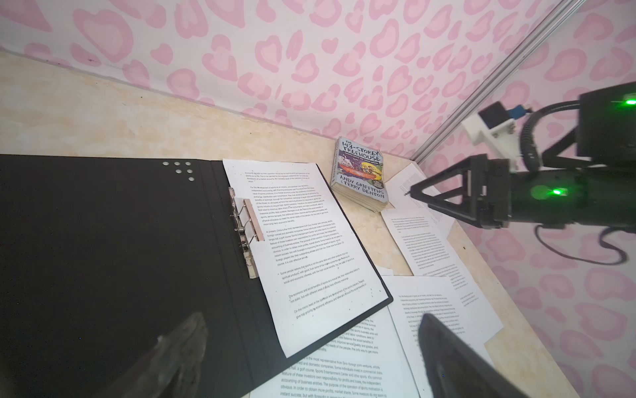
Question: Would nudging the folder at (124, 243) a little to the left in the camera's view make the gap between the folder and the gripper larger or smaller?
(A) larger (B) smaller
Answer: (A)

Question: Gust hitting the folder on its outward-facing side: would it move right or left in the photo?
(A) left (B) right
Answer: (B)

